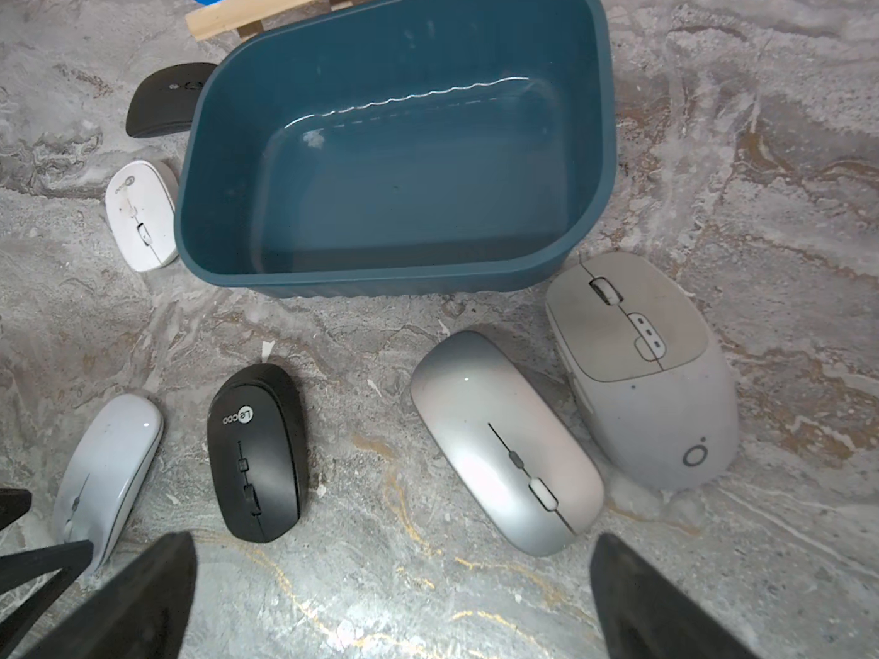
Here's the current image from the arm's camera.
Would the left-right distance between the matt black mouse @ (x=257, y=453) and the stout grey mouse @ (x=644, y=368) start shrinking if the matt black mouse @ (x=257, y=453) rolled toward the left of the picture?
=> No.
Want the stout grey mouse @ (x=644, y=368) farther from the image centre? Push it from which side, left or right?
=> Left.
If a cursor that belongs on the matt black mouse @ (x=257, y=453) sat on the silver mouse @ (x=505, y=447) instead, which way would it be off, right or left?
=> Right.
